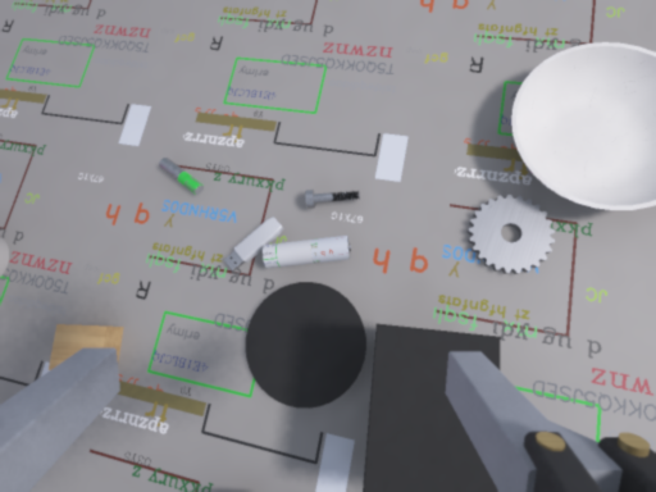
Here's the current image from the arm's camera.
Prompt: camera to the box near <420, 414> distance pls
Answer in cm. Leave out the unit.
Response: 20.1

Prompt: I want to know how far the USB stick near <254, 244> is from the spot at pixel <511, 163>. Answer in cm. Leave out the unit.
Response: 21.0

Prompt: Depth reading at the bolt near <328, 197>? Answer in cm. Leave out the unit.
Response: 31.3

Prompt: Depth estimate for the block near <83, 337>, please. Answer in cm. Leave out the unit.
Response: 30.4

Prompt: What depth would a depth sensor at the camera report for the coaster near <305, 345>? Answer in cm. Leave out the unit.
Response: 29.7

